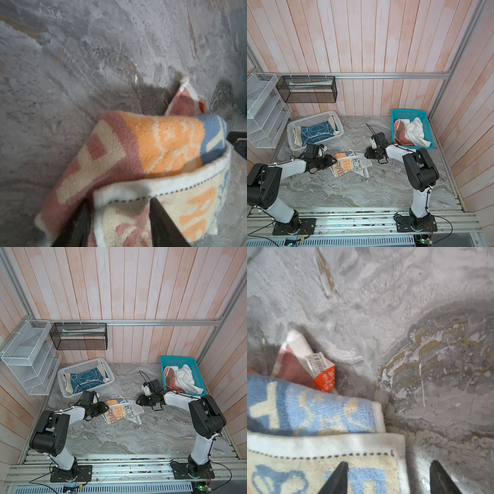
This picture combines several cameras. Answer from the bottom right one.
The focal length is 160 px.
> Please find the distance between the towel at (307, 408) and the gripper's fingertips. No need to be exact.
66 millimetres
